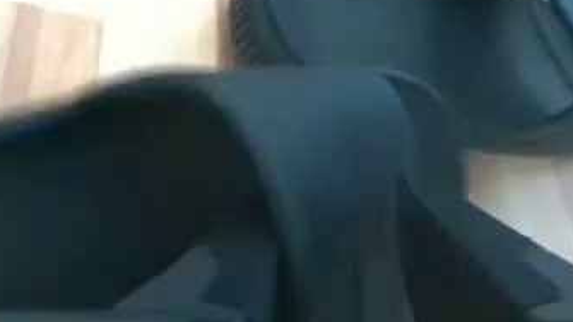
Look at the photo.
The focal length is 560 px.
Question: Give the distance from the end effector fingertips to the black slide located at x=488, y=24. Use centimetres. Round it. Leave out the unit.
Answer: 17

